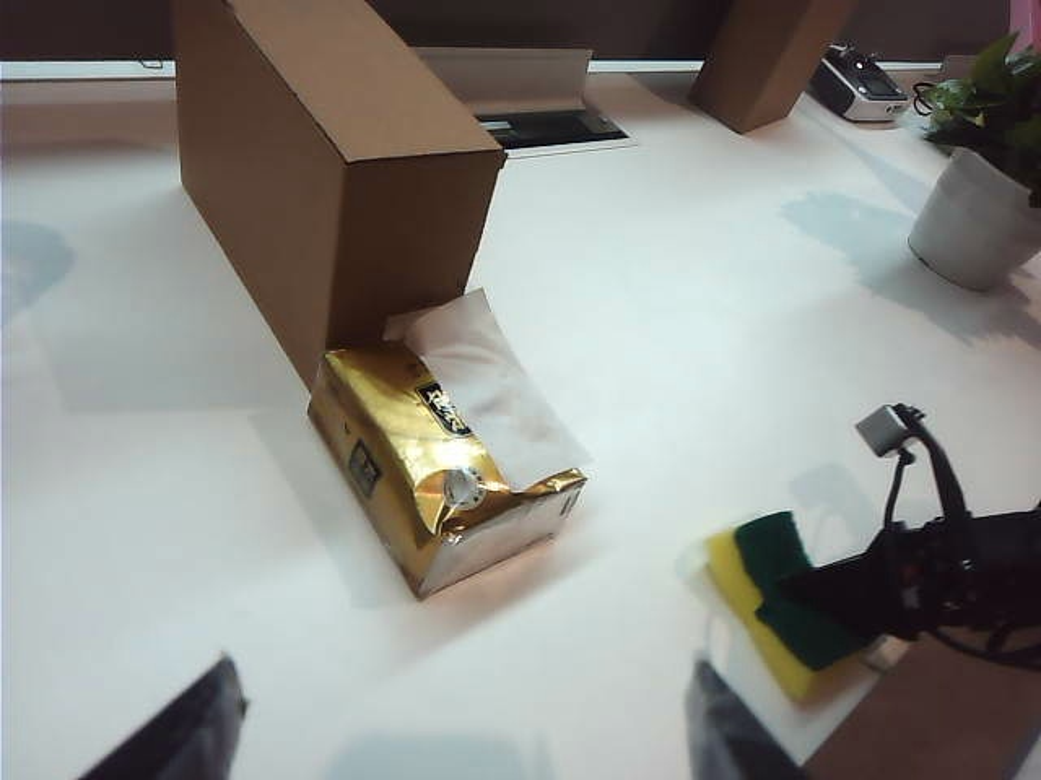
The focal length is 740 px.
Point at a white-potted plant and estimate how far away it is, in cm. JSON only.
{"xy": [978, 228], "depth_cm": 83.0}
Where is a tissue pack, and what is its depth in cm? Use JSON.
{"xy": [439, 502], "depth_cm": 36.5}
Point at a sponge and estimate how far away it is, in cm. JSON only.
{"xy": [801, 641], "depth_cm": 44.1}
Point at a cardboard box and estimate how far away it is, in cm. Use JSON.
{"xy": [337, 171], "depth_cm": 34.2}
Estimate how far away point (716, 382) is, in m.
0.60
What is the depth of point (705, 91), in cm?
99.8
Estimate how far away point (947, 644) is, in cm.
48.2
